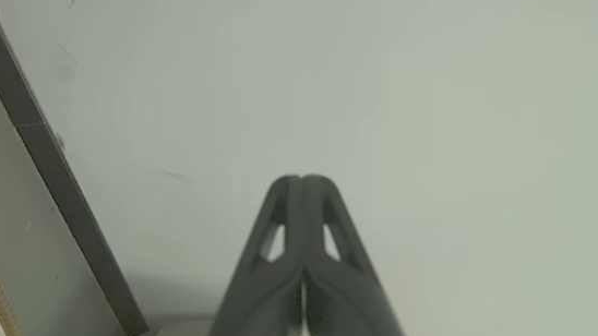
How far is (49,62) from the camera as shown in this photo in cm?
63.0

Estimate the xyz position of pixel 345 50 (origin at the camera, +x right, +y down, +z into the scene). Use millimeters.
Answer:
(51, -128, 578)

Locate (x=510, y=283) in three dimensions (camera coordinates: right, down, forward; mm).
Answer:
(295, 161, 733)

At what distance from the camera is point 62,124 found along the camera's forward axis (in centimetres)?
68.2

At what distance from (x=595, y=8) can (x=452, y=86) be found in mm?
159

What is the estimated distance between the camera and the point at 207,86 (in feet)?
2.05

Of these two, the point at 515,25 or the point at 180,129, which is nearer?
the point at 515,25

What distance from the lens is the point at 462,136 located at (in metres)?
0.62

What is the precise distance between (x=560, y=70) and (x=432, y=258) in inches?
12.18

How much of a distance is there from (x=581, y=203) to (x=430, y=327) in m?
0.31

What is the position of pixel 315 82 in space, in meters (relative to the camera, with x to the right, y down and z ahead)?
(0.020, -0.098, 0.605)

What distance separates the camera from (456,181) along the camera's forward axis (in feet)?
2.16

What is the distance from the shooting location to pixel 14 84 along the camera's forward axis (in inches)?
25.70

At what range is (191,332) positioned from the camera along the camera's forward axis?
0.79m

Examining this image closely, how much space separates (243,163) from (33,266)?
33.0 cm

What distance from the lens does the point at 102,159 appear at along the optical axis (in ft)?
2.33

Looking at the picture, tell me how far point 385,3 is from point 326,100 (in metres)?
0.13

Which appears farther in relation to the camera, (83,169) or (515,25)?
(83,169)

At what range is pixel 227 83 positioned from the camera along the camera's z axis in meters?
0.62

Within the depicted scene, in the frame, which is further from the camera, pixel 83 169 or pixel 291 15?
pixel 83 169

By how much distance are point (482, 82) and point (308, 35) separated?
0.650ft
